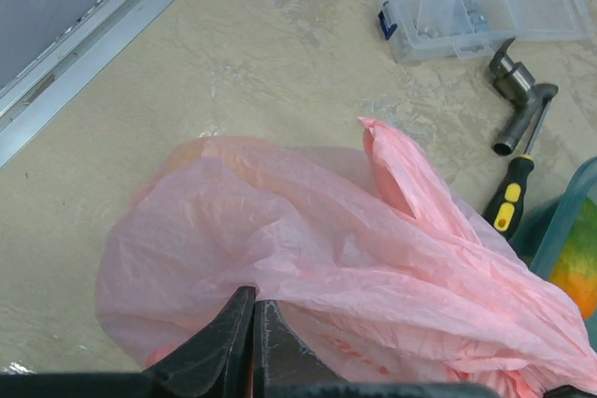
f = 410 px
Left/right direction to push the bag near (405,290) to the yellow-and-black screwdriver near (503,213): right.
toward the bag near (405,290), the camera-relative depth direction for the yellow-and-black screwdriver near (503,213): closer
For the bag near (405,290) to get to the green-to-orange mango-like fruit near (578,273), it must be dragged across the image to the right.
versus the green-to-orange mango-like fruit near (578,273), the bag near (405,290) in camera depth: closer
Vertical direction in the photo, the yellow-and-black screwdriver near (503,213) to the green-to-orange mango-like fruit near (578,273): down.
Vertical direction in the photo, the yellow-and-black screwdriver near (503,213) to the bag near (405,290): down.
